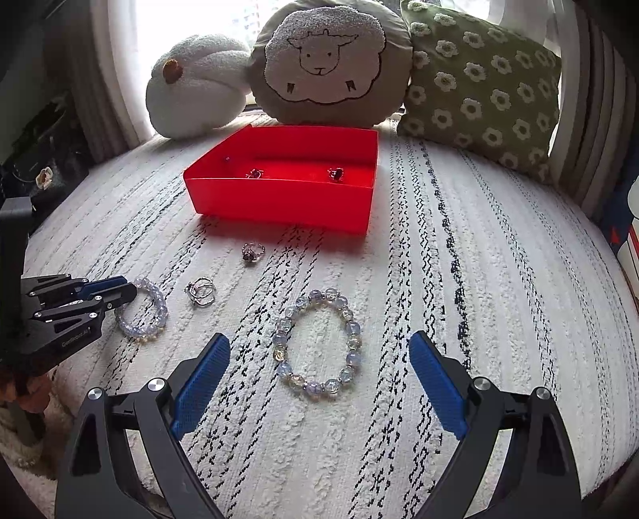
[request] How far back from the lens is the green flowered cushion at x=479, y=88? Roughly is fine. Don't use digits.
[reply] twelve inches
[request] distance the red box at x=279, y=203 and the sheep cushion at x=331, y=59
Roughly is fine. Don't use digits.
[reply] fourteen inches
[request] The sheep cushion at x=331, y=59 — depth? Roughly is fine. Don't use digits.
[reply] thirteen inches
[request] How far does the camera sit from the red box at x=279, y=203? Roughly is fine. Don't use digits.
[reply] nine inches
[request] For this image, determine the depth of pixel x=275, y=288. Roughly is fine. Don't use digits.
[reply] eight inches
